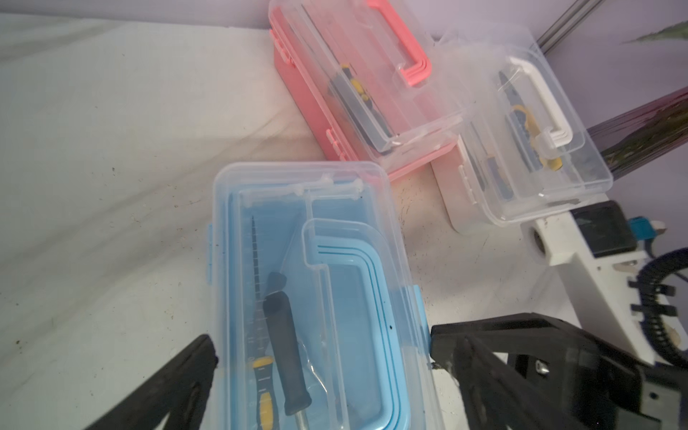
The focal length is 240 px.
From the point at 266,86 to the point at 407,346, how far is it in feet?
1.216

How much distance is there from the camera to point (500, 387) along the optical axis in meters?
0.071

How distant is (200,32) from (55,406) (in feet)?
1.476

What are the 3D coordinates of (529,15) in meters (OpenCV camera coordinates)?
(0.422, -0.406, 0.532)

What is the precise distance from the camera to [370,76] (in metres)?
0.274

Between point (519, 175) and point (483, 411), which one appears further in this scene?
point (519, 175)

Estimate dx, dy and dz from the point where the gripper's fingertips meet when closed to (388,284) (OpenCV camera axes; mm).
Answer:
(37, 1, 89)

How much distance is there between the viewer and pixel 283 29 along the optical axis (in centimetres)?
30.7

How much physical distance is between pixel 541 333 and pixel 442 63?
28.7 cm

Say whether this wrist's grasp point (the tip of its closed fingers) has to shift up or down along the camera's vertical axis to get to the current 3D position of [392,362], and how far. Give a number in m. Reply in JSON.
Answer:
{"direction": "down", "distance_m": 0.046}

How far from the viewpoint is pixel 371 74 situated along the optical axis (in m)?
0.275

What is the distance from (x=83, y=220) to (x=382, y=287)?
1.025 ft

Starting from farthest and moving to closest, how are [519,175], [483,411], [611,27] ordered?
[611,27] > [519,175] > [483,411]

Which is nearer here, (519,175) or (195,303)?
(195,303)

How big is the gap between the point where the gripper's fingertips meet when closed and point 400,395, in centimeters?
9.8

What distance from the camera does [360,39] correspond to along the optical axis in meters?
0.284

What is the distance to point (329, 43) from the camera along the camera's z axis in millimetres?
280

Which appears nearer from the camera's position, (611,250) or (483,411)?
(483,411)

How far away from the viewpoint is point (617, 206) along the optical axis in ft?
0.522

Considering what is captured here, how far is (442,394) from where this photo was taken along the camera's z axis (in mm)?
283

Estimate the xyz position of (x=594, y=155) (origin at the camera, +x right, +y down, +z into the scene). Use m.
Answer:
(0.338, -0.069, 0.318)

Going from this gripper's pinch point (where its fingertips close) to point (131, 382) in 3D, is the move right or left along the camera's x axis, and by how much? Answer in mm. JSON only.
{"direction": "left", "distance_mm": 190}

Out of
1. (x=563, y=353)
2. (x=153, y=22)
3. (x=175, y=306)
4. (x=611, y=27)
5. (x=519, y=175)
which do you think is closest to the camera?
(x=563, y=353)

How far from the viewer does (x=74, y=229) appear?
0.811 ft

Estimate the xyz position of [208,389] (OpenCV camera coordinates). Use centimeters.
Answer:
(-4.9, 6.3, 9.0)

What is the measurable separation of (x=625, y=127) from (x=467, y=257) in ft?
1.165

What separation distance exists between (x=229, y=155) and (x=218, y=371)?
246 mm
